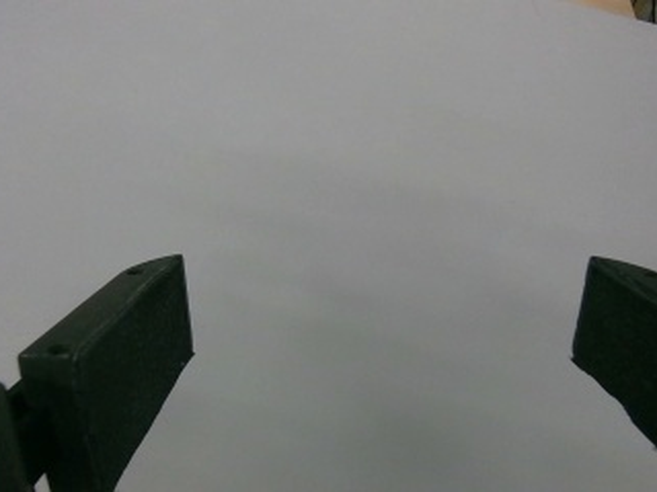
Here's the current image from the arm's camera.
**Question:** Which is further into the scene, pixel column 99, row 281 or pixel column 118, row 80?
1) pixel column 99, row 281
2) pixel column 118, row 80
**Answer:** 2) pixel column 118, row 80

**Question:** Work out how far the plain white table at column 339, row 154 is from the camera's viewpoint.
1) 7.6 inches
2) 4.6 inches
3) 2.8 inches
**Answer:** 1) 7.6 inches

**Question:** From the camera's viewpoint, is pixel column 545, row 392 closer in than pixel column 173, row 165?
1) Yes
2) No
**Answer:** 1) Yes

**Question:** What depth does the camera see pixel column 417, row 355 at?
1) 10.8 inches
2) 3.0 inches
3) 5.7 inches
4) 20.4 inches
**Answer:** 3) 5.7 inches

**Question:** Camera-to-pixel column 343, row 415 range?
1) 5.2 inches
2) 13.7 inches
3) 22.2 inches
4) 8.5 inches
**Answer:** 1) 5.2 inches

**Question:** Say the depth of pixel column 261, row 165.
1) 7.3 inches
2) 4.8 inches
**Answer:** 1) 7.3 inches

**Question:** What is the distance between the plain white table at column 339, row 154 and pixel column 173, row 165, measured point to point?
1) 2.7 inches
2) 18.8 inches
3) 9.8 inches
4) 5.1 inches
**Answer:** 1) 2.7 inches

**Question:** Measure pixel column 545, row 392 to pixel column 118, row 80, straight line.
1) 8.5 inches
2) 5.5 inches
**Answer:** 1) 8.5 inches

